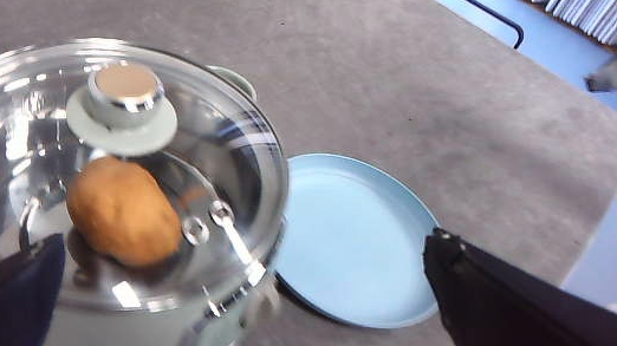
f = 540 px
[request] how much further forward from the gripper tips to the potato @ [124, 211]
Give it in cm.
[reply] Roughly 22.6 centimeters.
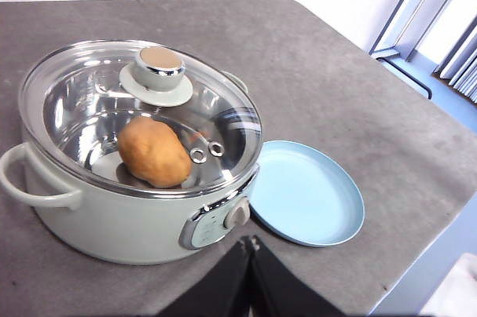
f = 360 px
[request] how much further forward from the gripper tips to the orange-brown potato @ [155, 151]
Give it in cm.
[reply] Roughly 25.6 centimeters.
